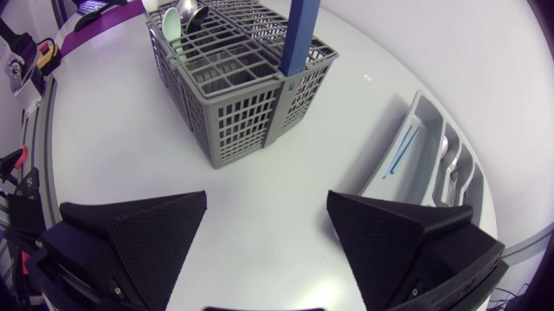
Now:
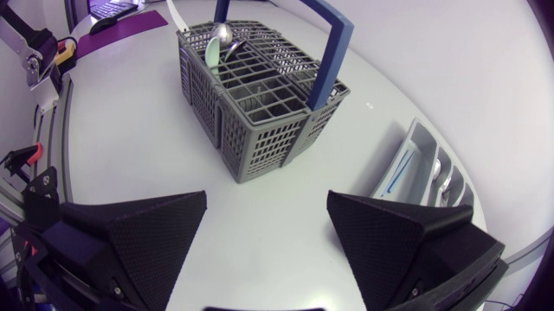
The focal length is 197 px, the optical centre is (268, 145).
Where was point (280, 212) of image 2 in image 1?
[263, 200]
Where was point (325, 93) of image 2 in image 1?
[299, 53]
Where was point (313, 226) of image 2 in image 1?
[304, 216]
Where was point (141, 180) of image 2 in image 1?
[116, 173]
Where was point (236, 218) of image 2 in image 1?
[213, 209]
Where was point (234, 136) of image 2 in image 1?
[198, 114]
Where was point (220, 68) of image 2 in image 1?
[182, 41]
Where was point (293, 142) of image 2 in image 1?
[271, 116]
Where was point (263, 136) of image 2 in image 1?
[226, 110]
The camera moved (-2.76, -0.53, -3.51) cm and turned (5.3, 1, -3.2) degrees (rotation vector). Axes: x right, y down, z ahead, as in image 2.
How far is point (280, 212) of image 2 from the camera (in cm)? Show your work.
Match in image 1: (263, 200)
Lens distortion: small
With the camera's turn undone = (263, 200) rotated by (-5.3, -1, 3.2) degrees = (256, 220)
Parallax in x = 256 - 280 = -24 px
Pixels from centre = 256 - 268 = -12 px
Depth = (focal length * move right - pixels from centre * move ahead) / parallax = (197 * (-2.76) - (-12) * (-3.51)) / (-24) = (-543.72 - 42.12) / (-24) = -585.84 / (-24) = 24.4 cm
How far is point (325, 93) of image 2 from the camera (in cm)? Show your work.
Match in image 1: (299, 53)
Lens distortion: too large to triangulate
Depth ~ 17.1 cm
